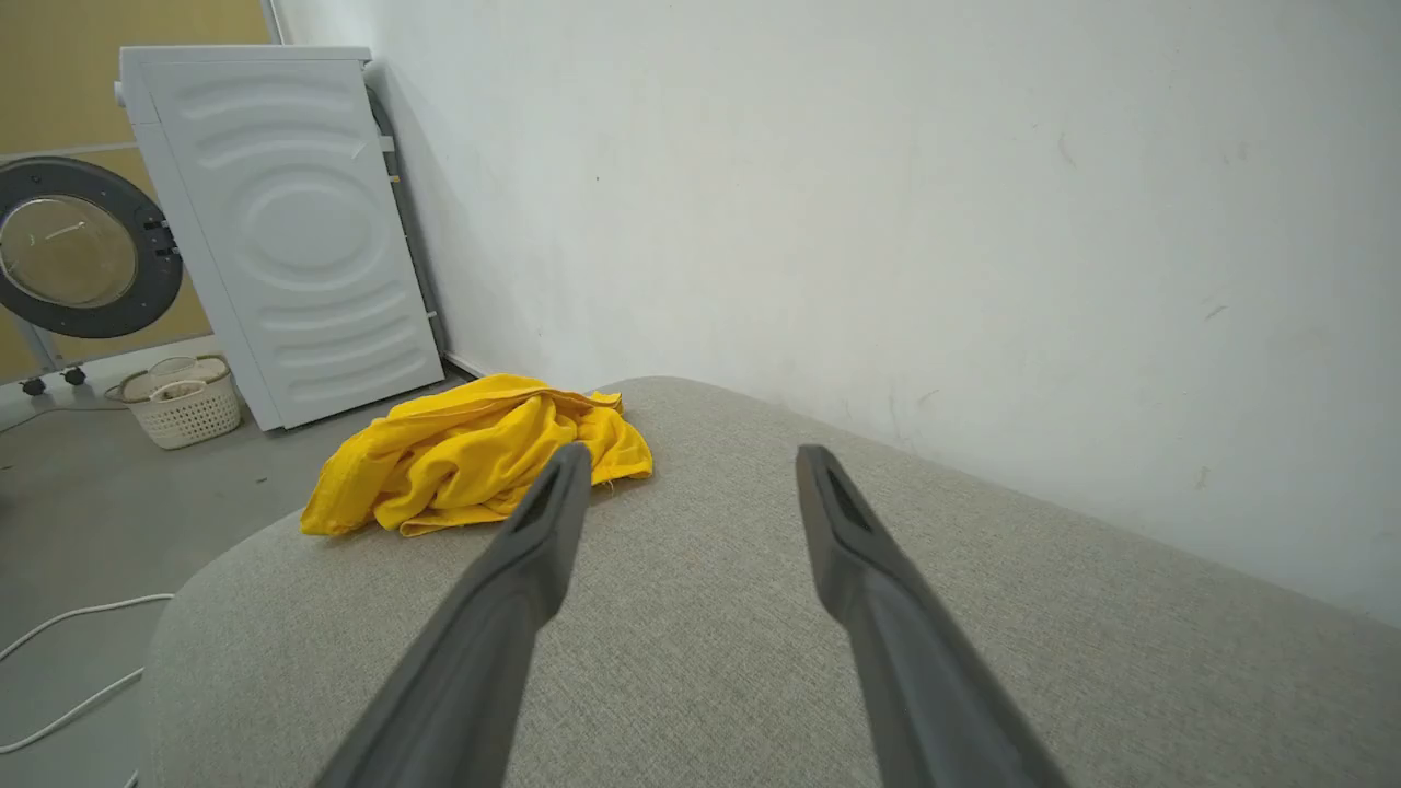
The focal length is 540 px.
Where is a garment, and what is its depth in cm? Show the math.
Position in the image: (470, 454)
Edges: (308, 504), (622, 410)
Size in pixels = sqrt((622 - 308)^2 + (504 - 410)^2) = 328 px
True size ≈ 22.8 cm
Depth = focal length * true size / size in pixels = 540 * 22.8 / 328 = 37.5 cm
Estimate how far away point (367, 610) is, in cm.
31.5
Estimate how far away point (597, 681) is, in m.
0.250
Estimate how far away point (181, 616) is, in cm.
35.2
